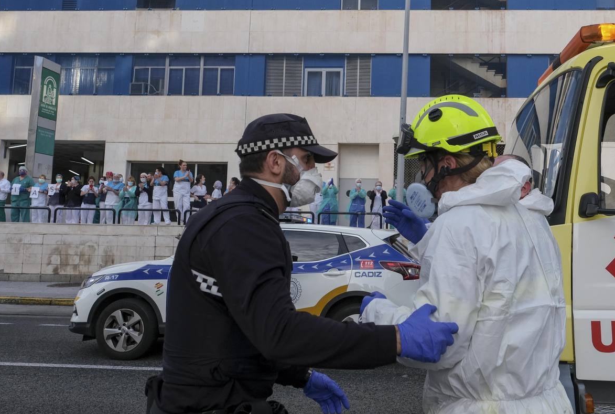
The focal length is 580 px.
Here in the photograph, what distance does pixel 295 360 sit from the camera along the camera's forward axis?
1699mm

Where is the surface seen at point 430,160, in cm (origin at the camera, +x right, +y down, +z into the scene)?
(49, -18, 227)

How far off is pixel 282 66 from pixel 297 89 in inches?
49.0

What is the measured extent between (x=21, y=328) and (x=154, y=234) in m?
8.13

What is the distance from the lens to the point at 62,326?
10.2 m

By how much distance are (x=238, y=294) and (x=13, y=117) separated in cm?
2816

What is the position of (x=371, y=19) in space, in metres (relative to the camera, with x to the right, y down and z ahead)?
(2.77, -8.10, 25.02)

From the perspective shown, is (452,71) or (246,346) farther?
(452,71)

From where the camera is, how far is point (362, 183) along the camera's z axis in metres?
24.6

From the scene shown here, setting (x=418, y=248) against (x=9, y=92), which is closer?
(x=418, y=248)

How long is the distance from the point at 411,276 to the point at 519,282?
18.5 ft

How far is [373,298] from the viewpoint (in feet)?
6.89

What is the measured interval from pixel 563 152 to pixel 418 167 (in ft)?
4.58

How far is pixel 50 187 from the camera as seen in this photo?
19712 millimetres

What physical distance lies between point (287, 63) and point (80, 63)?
31.0 feet

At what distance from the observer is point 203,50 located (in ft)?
84.3

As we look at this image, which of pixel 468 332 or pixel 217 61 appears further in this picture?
pixel 217 61

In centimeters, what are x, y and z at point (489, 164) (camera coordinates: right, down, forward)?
(70, -16, 222)

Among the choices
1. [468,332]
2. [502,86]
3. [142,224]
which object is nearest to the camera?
[468,332]

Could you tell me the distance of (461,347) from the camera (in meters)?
1.83

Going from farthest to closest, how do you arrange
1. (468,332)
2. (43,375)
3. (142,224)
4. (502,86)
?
(502,86)
(142,224)
(43,375)
(468,332)

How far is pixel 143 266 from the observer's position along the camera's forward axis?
7.76 meters

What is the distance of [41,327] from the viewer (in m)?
9.95
